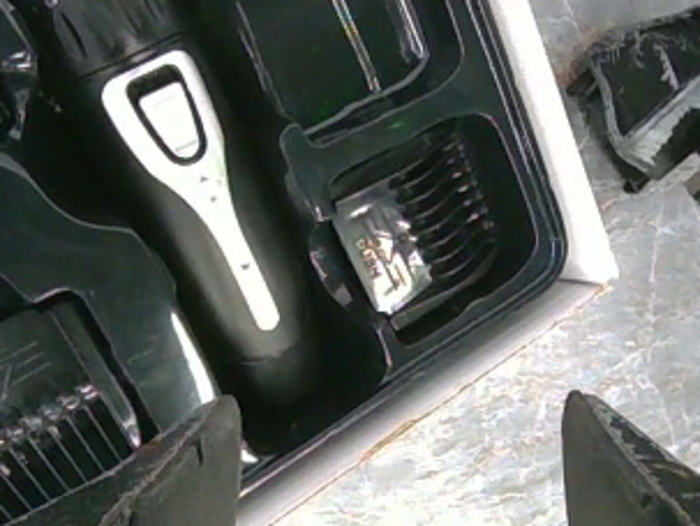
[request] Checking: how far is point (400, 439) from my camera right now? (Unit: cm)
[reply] 32.0cm.
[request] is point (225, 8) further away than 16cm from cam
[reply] Yes.
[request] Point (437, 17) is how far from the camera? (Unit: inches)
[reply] 9.9in.
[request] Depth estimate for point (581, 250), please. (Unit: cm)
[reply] 27.2cm.
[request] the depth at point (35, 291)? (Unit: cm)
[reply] 21.3cm.
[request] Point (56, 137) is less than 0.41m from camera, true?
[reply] Yes.
